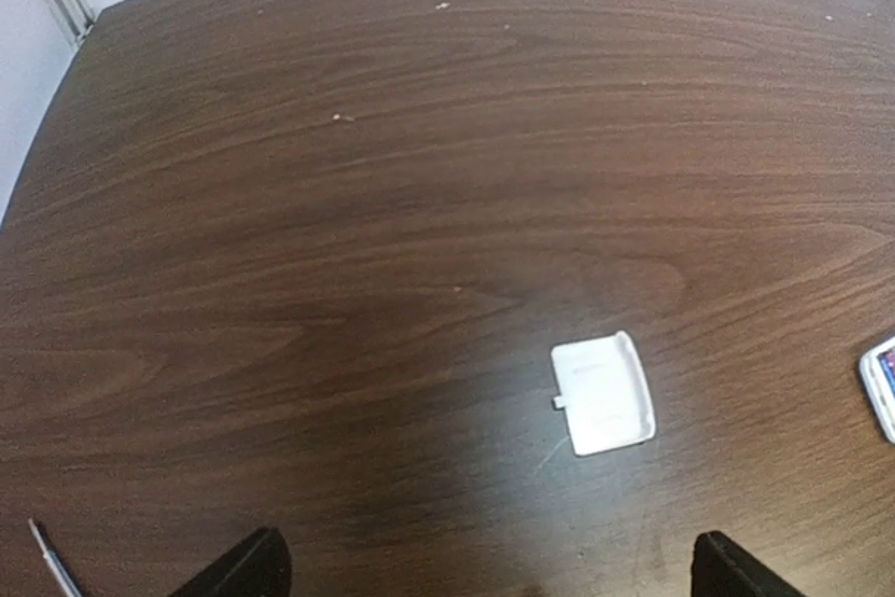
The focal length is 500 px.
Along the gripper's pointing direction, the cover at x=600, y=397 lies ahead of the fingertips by 11cm.
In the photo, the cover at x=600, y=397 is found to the right of the gripper.
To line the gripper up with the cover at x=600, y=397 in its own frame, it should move 5cm to the right and 3cm down.
